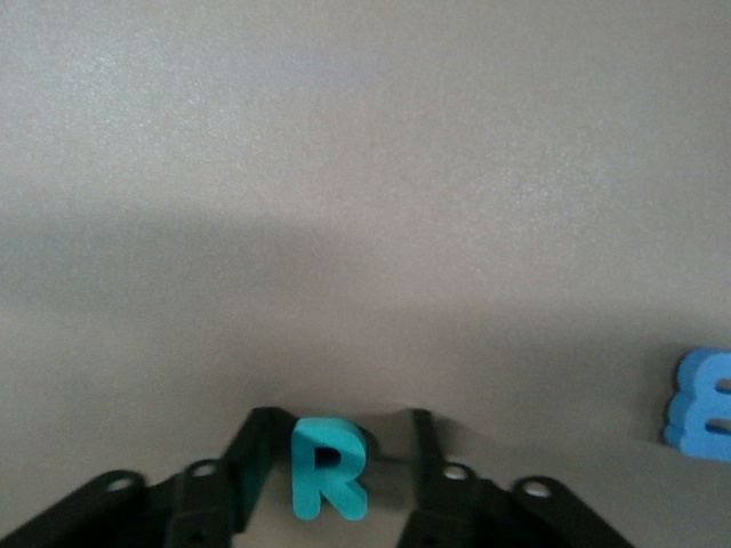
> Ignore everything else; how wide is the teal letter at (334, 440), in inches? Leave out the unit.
0.9
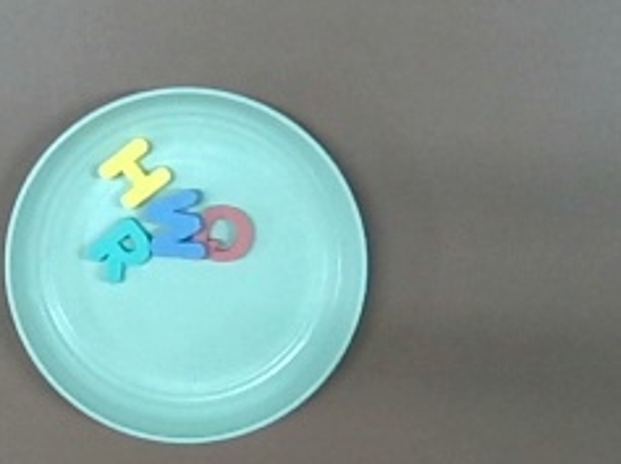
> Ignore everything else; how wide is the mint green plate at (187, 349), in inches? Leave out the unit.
7.8
